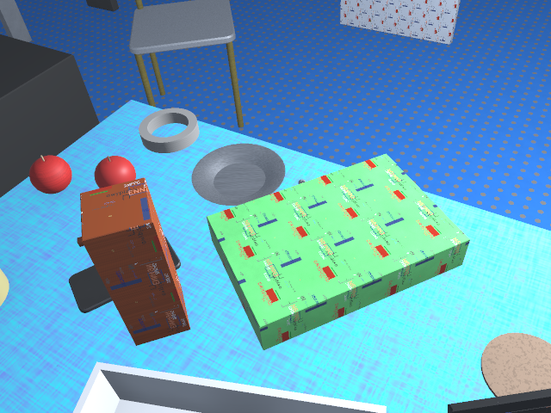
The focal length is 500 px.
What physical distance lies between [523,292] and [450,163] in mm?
1540

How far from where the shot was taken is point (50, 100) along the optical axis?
6.456 feet

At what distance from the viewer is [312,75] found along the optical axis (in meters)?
2.661

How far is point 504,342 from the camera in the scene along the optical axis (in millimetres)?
588

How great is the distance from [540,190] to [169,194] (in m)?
1.654

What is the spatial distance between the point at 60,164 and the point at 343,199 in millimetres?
461

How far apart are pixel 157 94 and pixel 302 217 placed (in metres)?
2.141

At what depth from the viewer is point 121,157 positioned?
80.4cm

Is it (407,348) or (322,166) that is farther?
(322,166)

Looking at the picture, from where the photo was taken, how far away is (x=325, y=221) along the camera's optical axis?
2.217ft

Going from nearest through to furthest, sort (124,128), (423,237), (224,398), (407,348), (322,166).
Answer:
(224,398), (407,348), (423,237), (322,166), (124,128)

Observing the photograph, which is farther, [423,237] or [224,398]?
[423,237]

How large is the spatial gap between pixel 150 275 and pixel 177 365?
0.130m

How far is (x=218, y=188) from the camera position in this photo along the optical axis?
812mm

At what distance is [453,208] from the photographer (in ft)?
2.464

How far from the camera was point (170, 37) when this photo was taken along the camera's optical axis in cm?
207.1

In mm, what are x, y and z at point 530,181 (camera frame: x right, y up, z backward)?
(1017, 101, -1986)

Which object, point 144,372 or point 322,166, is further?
point 322,166

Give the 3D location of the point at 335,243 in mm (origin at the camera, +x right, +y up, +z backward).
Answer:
(78, -48, -648)

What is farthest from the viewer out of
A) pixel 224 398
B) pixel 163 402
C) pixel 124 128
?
pixel 124 128

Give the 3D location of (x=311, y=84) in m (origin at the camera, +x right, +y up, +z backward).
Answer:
(0.186, 0.634, -2.596)

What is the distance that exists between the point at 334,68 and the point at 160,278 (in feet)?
7.688

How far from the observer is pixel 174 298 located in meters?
0.580
